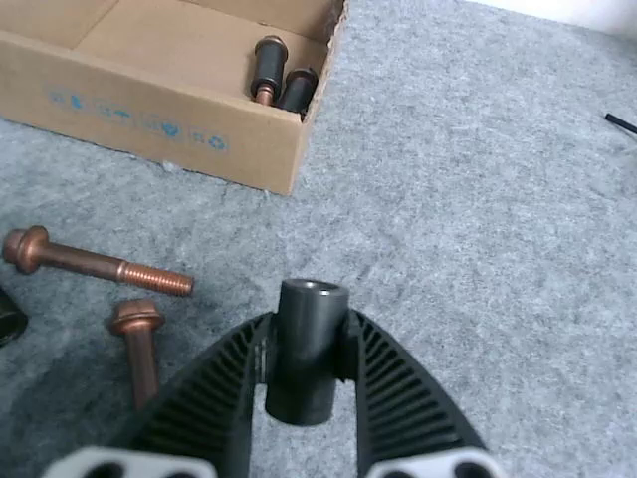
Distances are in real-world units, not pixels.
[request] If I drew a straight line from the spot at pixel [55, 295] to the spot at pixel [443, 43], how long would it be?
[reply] 12.2 inches
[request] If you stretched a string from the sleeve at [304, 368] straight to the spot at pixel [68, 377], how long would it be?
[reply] 4.1 inches
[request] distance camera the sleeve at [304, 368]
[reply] 4.8 inches
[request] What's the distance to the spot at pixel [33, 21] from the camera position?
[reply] 9.0 inches
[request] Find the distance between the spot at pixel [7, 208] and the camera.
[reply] 8.0 inches
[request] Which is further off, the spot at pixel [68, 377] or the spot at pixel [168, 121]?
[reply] the spot at pixel [168, 121]
